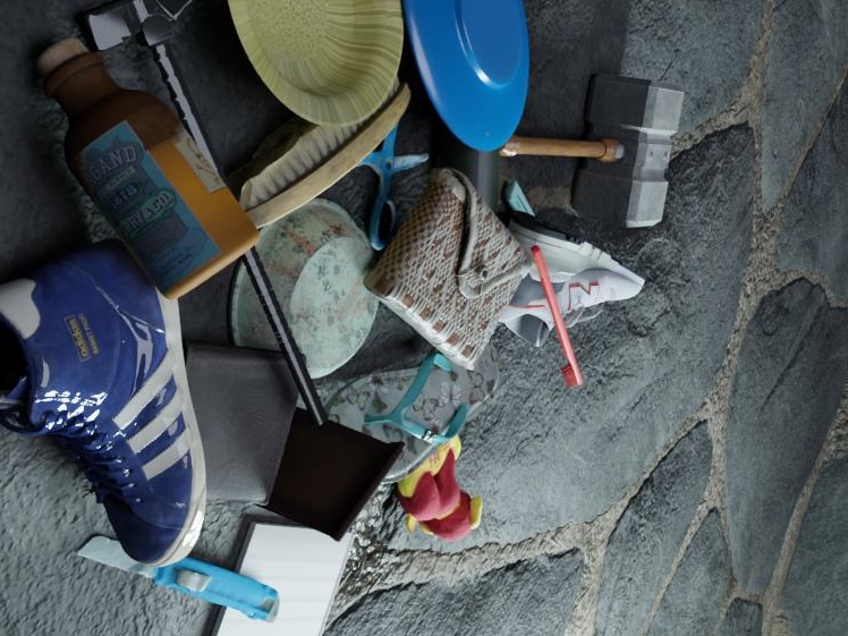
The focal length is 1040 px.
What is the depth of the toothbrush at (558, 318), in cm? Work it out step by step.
Edge pixels: (533, 245), (575, 386)
Physical size parallel to the image plane ≈ 15.1 cm
Size in pixels = sqrt((575 - 533)^2 + (386 - 245)^2) = 147 px
Depth = focal length * physical size / size in pixels = 1040 * 15.1 / 147 = 106.8 cm
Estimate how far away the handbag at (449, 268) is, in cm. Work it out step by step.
Edge pixels: (491, 209), (416, 332)
Physical size parallel to the image plane ≈ 12.5 cm
Size in pixels = sqrt((491 - 416)^2 + (332 - 209)^2) = 144 px
Depth = focal length * physical size / size in pixels = 1040 * 12.5 / 144 = 90.3 cm
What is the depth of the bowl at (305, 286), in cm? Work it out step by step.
Edge pixels: (314, 199), (314, 379)
Physical size parallel to the image plane ≈ 14.4 cm
Size in pixels = 379 - 199 = 180 px
Depth = focal length * physical size / size in pixels = 1040 * 14.4 / 180 = 83.2 cm
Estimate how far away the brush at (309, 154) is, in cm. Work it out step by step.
Edge pixels: (240, 204), (407, 85)
Physical size parallel to the image plane ≈ 15.3 cm
Size in pixels = sqrt((407 - 240)^2 + (204 - 85)^2) = 205 px
Depth = focal length * physical size / size in pixels = 1040 * 15.3 / 205 = 77.6 cm
